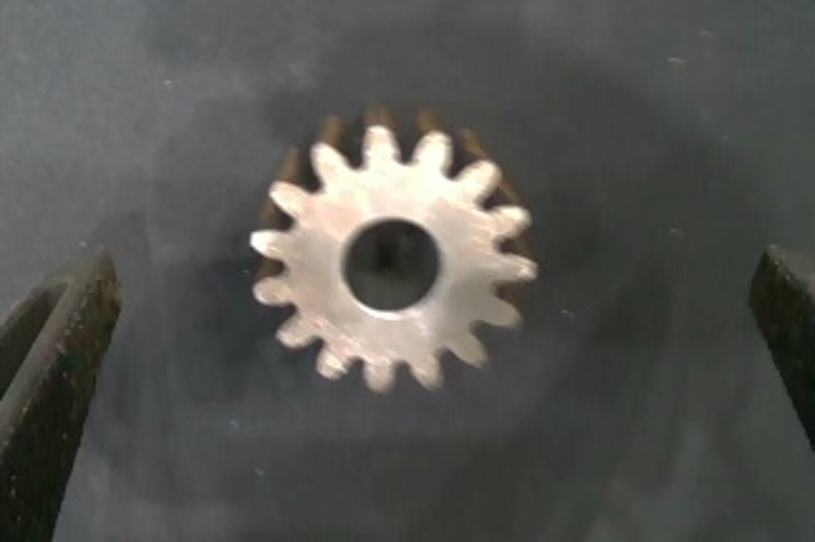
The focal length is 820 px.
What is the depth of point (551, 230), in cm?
14.5
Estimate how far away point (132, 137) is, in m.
0.139
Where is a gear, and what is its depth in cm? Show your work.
Position in the image: (389, 205)
Edges: (355, 363), (440, 131)
Size in pixels = sqrt((440 - 355)^2 + (363 - 131)^2) = 247 px
Physical size: about 3.8 cm
Depth = focal length * physical size / size in pixels = 820 * 3.8 / 247 = 12.6 cm
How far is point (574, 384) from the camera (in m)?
0.157
